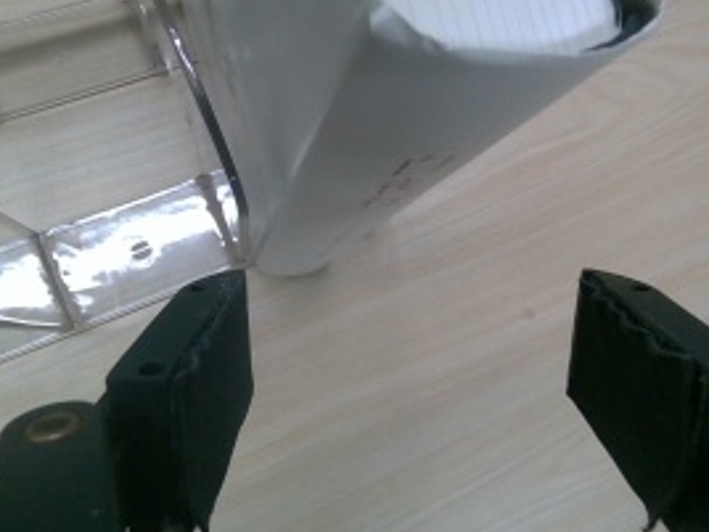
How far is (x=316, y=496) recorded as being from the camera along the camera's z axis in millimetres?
266

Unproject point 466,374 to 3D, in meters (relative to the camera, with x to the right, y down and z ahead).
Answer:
(0.056, 0.055, 0.288)

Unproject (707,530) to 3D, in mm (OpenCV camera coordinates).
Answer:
(45, 34, 72)

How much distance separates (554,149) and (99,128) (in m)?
0.229

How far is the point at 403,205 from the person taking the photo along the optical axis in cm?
14.2

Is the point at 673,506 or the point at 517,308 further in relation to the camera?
the point at 517,308

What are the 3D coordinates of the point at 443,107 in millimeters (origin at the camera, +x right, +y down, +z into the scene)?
(12, -22, 80)

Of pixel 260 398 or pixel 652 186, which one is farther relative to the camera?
pixel 652 186

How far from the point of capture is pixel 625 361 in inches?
3.38

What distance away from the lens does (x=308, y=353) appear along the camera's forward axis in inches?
10.73

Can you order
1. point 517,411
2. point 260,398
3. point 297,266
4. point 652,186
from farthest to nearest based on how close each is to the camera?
point 652,186, point 517,411, point 260,398, point 297,266

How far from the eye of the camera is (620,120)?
0.322 meters

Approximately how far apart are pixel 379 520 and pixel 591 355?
206 millimetres

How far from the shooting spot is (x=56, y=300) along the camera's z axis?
251mm

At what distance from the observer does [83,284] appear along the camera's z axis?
25.4 cm

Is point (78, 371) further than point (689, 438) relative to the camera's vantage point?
Yes

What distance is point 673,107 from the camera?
331mm

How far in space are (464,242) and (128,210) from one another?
163mm

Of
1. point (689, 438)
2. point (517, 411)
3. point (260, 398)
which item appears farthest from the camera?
point (517, 411)

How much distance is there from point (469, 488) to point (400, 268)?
11.4cm

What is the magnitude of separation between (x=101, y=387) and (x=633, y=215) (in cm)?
28.6

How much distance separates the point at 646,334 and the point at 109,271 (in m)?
0.232

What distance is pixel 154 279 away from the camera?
10.27 inches
